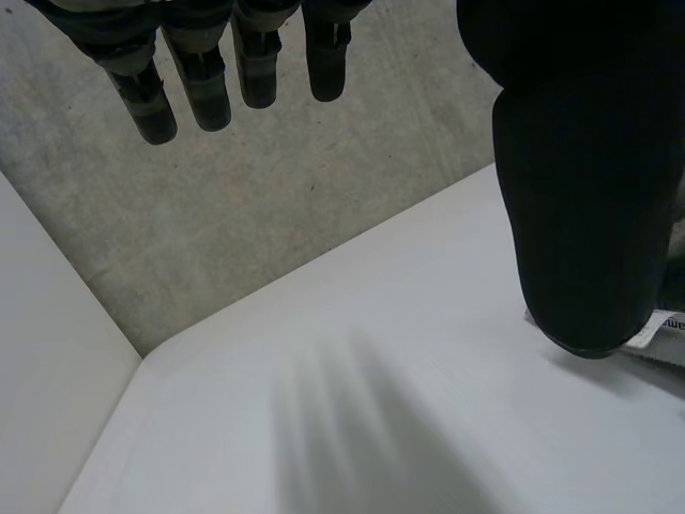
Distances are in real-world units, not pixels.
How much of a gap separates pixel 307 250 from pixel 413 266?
0.24 meters

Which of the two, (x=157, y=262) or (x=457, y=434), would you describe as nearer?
(x=457, y=434)

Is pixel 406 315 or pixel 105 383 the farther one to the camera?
pixel 105 383

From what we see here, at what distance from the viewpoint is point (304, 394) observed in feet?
1.10

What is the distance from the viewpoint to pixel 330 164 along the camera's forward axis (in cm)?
63.8

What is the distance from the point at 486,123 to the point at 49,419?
0.69 meters

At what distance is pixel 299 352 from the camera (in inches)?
15.88

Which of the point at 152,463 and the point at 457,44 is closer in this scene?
the point at 152,463

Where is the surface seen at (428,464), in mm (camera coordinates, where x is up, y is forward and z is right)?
(-107, 220, 45)

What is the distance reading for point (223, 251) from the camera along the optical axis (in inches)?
25.17

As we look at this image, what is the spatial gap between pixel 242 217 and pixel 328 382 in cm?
36.7

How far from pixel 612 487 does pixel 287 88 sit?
1.904 feet

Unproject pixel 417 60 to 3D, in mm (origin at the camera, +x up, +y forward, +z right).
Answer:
(299, 625, 111)

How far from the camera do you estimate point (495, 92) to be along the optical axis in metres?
0.66

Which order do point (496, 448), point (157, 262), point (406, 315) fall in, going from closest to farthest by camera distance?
1. point (496, 448)
2. point (406, 315)
3. point (157, 262)

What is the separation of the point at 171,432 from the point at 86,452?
12.1 centimetres

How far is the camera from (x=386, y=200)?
2.195 ft

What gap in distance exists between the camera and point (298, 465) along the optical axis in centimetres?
26.6

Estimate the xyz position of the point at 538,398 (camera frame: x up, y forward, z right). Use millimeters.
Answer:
(-74, 223, 104)

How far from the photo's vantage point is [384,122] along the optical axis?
638 mm

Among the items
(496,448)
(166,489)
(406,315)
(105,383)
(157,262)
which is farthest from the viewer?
(157,262)

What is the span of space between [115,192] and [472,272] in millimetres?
499

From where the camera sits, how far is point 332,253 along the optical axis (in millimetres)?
650
